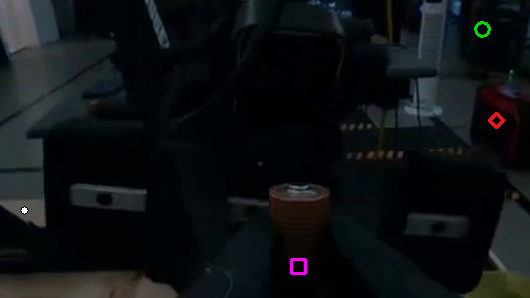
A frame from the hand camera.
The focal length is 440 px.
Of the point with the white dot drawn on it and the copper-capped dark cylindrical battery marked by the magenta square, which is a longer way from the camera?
The point with the white dot drawn on it
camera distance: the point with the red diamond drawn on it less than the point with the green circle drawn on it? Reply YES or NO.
YES
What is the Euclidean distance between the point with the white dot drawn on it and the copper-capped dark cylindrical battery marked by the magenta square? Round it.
2 feet
